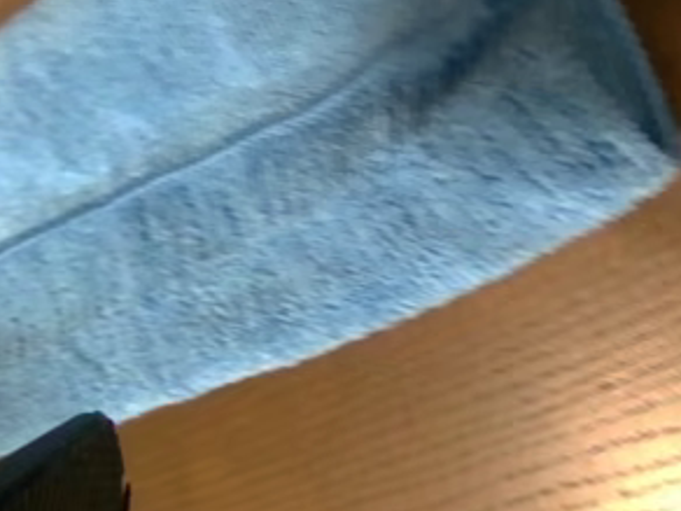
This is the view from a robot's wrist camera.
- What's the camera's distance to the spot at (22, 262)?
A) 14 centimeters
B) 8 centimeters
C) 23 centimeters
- C
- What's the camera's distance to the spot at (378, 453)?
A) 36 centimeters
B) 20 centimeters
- B
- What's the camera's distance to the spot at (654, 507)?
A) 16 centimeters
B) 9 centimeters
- A
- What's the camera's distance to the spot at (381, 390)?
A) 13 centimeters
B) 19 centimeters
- B
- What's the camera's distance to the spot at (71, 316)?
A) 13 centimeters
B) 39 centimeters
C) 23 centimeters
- C
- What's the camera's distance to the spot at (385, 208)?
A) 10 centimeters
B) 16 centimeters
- B
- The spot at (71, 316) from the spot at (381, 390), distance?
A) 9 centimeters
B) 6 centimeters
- A
